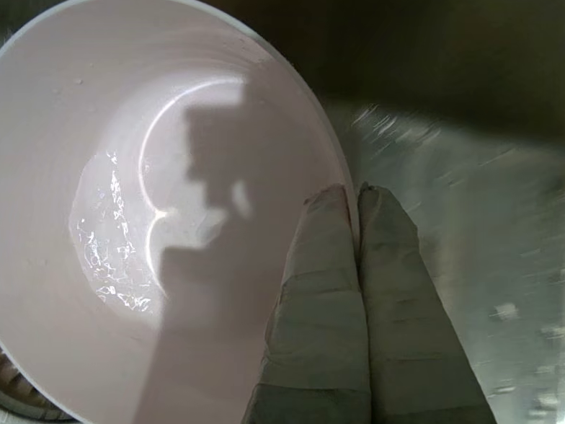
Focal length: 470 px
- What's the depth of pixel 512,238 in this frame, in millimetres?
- 232 millimetres
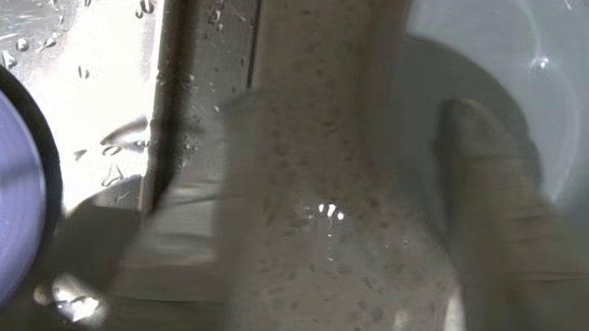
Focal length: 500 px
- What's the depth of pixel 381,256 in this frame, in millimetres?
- 176 millimetres
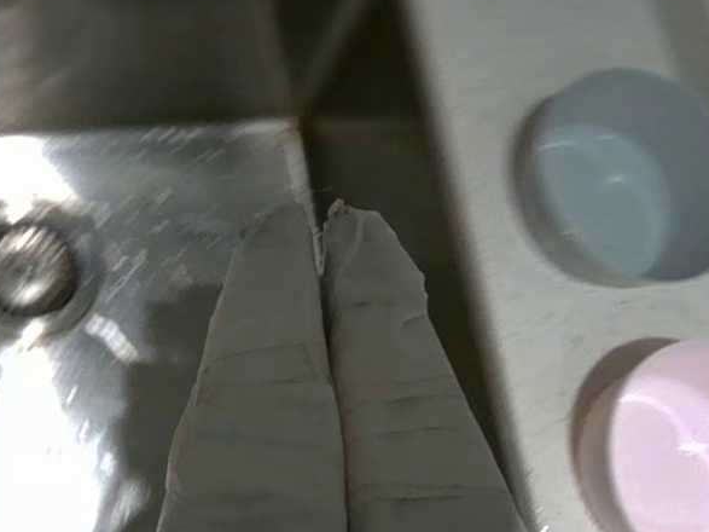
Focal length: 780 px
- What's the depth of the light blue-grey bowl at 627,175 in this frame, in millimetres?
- 493 millimetres
